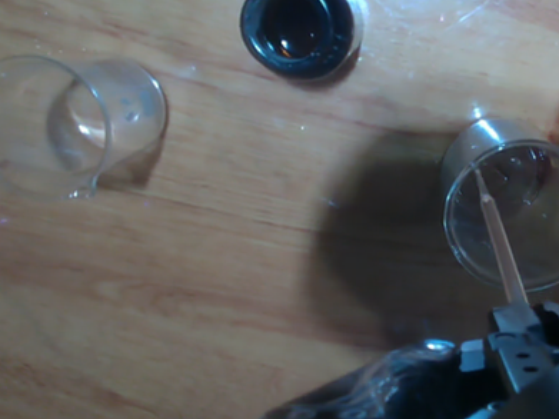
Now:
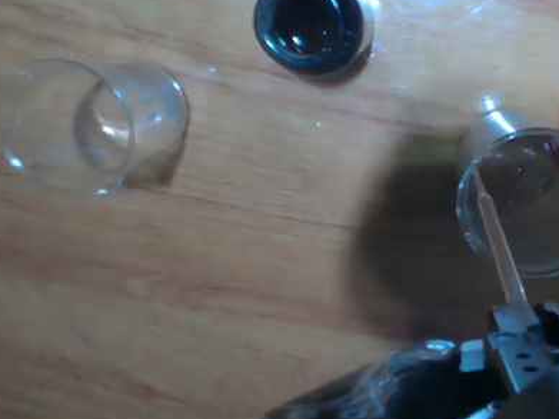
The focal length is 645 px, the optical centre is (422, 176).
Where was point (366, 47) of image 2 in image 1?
[354, 51]
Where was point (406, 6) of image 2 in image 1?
[396, 10]
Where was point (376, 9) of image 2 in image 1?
[365, 12]
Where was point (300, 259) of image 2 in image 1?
[279, 265]
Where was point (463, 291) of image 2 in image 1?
[446, 300]
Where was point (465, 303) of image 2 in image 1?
[447, 313]
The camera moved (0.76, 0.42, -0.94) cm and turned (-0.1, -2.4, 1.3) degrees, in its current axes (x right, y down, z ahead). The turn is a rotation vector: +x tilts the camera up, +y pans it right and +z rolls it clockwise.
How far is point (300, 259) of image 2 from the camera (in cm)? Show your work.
In image 1: (279, 265)
Lens distortion: small
Without the rotation = (279, 265) rotated by (0.1, 2.4, -1.3) degrees = (309, 266)
Disparity in x = 309 − 300 = 9 px, too small to triangulate
Estimated depth ≈ 45.8 cm
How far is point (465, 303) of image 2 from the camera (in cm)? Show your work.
In image 1: (447, 313)
Lens distortion: small
Without the rotation = (447, 313) rotated by (0.1, 2.4, -1.3) degrees = (477, 311)
Disparity in x = 477 − 465 = 12 px
Pixels from centre = 477 − 422 = 55 px
Depth = (focal length × move right − pixels from centre × move ahead) ÷ disparity = (645 × 0.76 − 55 × (-0.94)) ÷ 12 = (490.2 − (-51.7)) ÷ 12 = 541.9 ÷ 12 = 45.2 cm
